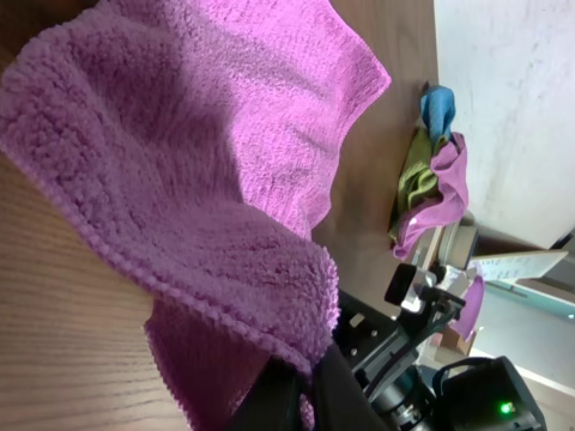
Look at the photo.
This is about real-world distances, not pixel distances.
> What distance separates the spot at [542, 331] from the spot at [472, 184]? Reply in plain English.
Taking depth into account, the spot at [542, 331] and the spot at [472, 184] are 237.5 centimeters apart.
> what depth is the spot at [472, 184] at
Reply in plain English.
The spot at [472, 184] is at a depth of 111.8 centimeters.
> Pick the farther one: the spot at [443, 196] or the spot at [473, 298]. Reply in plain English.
Of the spot at [443, 196] and the spot at [473, 298], the one farther from the camera is the spot at [473, 298].
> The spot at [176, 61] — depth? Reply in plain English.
The depth of the spot at [176, 61] is 16.9 centimeters.
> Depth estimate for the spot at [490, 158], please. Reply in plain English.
The camera is separated from the spot at [490, 158] by 92.0 centimeters.
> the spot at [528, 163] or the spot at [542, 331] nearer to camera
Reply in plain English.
Out of the spot at [528, 163] and the spot at [542, 331], closest to the camera is the spot at [528, 163].
